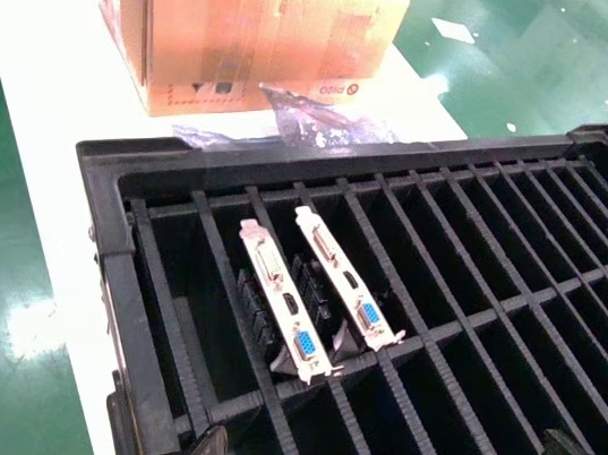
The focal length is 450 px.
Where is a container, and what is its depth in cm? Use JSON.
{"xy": [106, 258], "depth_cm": 23.2}
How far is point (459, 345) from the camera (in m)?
0.321
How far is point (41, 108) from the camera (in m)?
0.452
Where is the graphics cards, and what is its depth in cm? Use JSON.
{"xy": [282, 303], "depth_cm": 25.2}
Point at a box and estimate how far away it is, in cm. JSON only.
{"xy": [254, 32], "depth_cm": 47.1}
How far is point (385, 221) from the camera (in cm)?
37.5
